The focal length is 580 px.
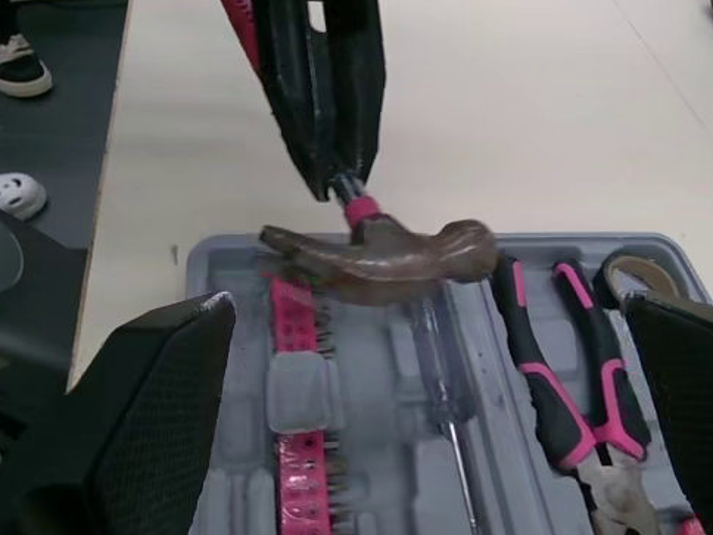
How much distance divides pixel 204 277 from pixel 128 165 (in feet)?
0.324

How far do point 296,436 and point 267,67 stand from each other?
0.408 ft

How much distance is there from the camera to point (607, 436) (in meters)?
0.222

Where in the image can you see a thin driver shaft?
(450, 431)

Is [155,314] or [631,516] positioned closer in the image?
[155,314]

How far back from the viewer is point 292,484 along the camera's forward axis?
7.72 inches

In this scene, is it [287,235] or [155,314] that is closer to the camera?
[155,314]

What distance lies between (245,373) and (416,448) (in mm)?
73

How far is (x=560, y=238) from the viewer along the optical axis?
0.279 meters

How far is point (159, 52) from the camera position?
351 mm

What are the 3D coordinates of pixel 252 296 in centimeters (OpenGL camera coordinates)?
(-4.5, -1.3, -25.3)

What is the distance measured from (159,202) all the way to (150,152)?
0.036m

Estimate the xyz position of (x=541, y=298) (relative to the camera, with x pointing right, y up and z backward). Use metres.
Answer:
(0.090, -0.015, -0.277)

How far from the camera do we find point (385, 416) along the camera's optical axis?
0.749ft

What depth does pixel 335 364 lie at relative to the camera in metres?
0.227

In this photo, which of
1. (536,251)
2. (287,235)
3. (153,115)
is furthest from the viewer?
(153,115)

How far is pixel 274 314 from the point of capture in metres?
0.233

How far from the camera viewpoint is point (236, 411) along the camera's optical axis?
0.730ft
